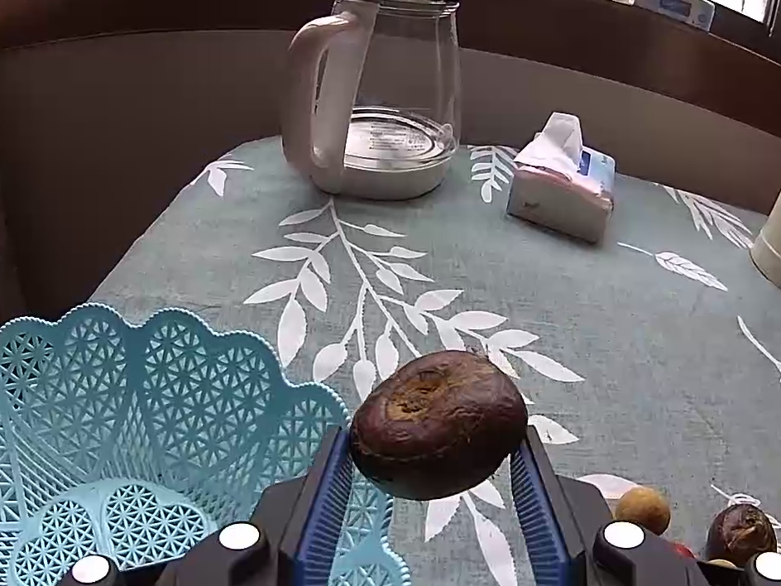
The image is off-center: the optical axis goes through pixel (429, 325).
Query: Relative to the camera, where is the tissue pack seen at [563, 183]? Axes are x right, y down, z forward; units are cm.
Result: (12.0, -11.5, 43.0)
